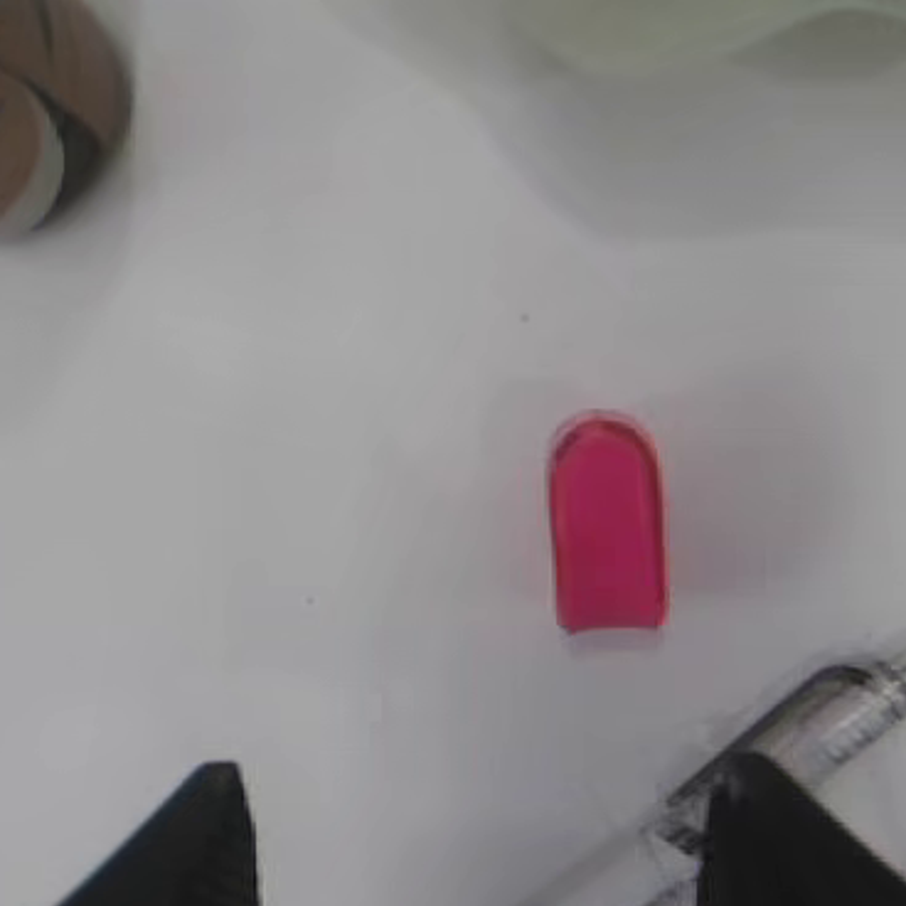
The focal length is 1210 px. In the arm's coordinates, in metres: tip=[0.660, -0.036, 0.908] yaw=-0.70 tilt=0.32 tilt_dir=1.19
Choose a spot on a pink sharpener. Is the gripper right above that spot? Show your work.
Pink sharpener: at (606, 488)
Spot straight below the gripper: (522, 596)
Offset right in the image ≈ 0.016 m
Offset up in the image ≈ 0.024 m
Image right, in the arm's axes = (cos(yaw), sin(yaw)) = (cos(-0.70), sin(-0.70)) = (0.765, -0.644)
Image up, in the arm's axes = (-sin(yaw), cos(yaw)) = (0.644, 0.765)
Move = offset right × image right + offset up × image up = 0.016 × (0.765, -0.644) + 0.024 × (0.644, 0.765) = (0.028, 0.008) m
New position = tip + move = (0.660, -0.036) + (0.028, 0.008) = (0.688, -0.028) m
Length of the move = √(0.028² + 0.008²) = 0.029 m
Lined up (within 0.02 m)? 0.029 ≥ 0.02, so no
